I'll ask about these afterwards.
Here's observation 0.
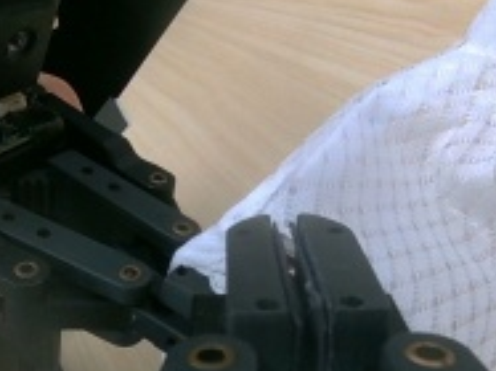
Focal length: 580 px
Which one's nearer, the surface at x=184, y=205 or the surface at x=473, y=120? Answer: I'd say the surface at x=473, y=120.
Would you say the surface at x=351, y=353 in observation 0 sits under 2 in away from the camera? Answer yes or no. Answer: No
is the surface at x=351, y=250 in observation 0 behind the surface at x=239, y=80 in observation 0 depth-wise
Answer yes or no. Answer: No
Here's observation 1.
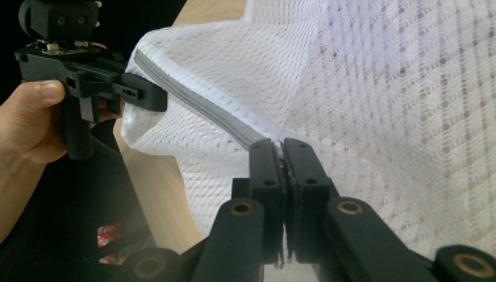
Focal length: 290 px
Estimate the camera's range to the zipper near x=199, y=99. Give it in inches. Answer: I'd say 6.3 in.
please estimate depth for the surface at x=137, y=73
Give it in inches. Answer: 7.6 in.
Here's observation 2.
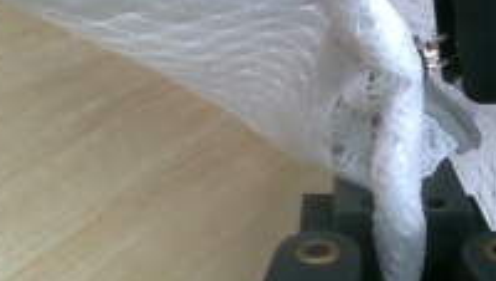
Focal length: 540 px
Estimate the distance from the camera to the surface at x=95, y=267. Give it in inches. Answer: It's roughly 5.2 in from the lens.
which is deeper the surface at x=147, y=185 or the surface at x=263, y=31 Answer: The farther one is the surface at x=147, y=185.
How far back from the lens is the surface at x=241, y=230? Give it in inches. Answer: 6.2 in, roughly.
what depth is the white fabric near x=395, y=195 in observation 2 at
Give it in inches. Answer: About 3.1 in.
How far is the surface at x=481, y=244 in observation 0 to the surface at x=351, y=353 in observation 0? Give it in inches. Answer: Straight line: 4.3 in.
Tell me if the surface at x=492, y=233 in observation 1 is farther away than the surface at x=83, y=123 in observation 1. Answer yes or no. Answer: No
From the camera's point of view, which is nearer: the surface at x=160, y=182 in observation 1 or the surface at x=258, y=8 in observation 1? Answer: The surface at x=258, y=8 in observation 1 is in front.
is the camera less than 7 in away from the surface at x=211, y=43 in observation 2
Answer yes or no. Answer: Yes
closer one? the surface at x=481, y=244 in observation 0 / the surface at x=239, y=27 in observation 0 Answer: It's the surface at x=481, y=244 in observation 0.
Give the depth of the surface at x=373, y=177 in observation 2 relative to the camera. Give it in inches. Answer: Roughly 3.2 in.
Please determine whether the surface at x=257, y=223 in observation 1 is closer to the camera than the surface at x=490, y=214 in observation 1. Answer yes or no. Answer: Yes
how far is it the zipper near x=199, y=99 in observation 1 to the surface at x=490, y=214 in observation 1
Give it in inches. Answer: Estimated: 5.8 in.
